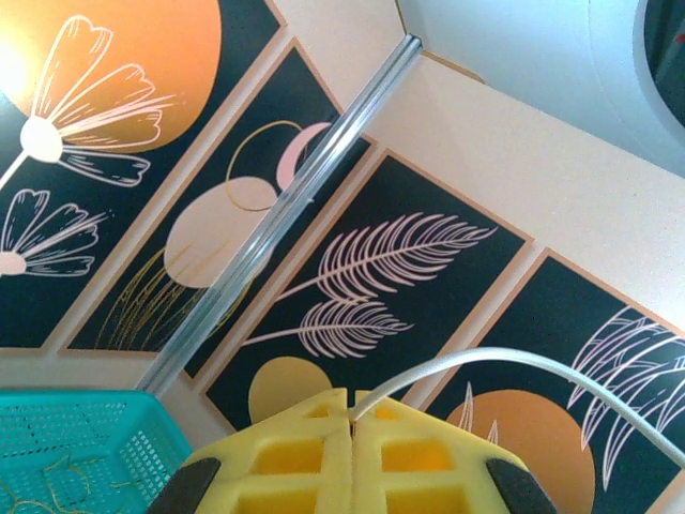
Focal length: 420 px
point [531, 29] further than 4 meters from cam
=> no
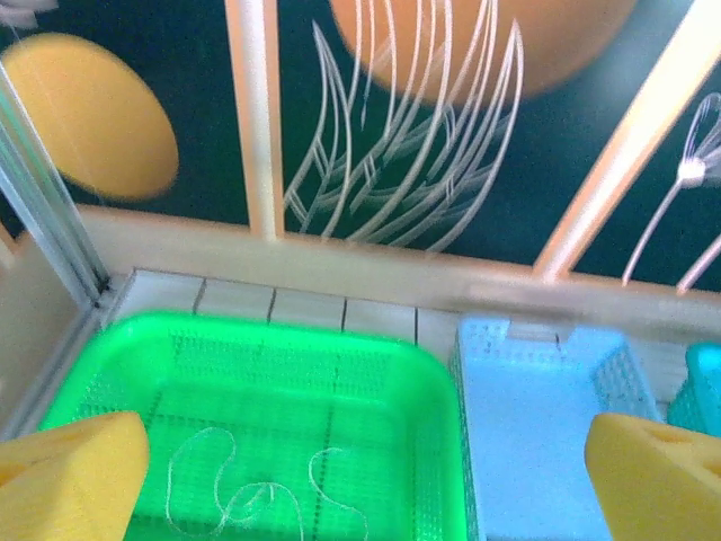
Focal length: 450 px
the teal basket seen at [704, 389] further than 0.84 meters from cam
=> no
